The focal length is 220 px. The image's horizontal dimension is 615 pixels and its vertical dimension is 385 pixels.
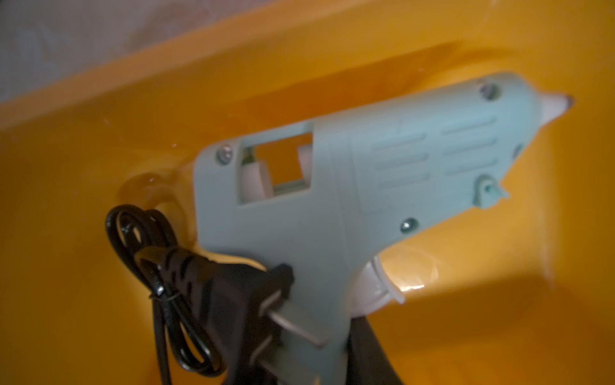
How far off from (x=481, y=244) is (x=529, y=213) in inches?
1.03

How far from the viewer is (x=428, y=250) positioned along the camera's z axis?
11.3 cm

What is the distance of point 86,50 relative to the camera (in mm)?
113

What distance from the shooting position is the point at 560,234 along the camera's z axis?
0.106 metres

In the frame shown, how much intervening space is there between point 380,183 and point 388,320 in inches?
3.83

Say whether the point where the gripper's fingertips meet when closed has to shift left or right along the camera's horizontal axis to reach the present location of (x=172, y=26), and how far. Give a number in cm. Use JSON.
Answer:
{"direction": "left", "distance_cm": 6.9}

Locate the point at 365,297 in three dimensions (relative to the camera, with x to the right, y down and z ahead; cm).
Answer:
(1.9, 3.5, 7.4)

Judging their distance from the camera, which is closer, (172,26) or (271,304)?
(271,304)

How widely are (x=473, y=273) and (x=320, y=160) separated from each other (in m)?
0.110

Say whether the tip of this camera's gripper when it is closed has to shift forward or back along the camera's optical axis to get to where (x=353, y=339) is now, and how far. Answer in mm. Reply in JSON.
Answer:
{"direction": "back", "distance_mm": 24}

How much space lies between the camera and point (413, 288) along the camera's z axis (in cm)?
11.8

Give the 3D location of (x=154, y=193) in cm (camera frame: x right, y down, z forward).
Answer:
(-8.3, 0.2, 11.6)

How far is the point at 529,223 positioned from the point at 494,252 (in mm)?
21

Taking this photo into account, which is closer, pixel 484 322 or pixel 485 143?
pixel 485 143

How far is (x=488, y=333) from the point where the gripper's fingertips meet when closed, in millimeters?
102

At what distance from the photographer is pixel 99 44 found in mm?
112

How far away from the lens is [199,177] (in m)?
0.064

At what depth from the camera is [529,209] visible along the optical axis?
10.7cm

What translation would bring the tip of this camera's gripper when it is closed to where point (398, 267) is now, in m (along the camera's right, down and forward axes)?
(0.048, -0.011, 0.021)

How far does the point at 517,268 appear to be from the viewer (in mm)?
112

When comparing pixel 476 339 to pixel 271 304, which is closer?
pixel 271 304

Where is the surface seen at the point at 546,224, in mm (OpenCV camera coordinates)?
(118, 16, 107)

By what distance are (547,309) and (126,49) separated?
25.3cm

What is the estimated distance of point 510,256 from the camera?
0.111 m

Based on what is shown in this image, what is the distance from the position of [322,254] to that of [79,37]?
0.532ft
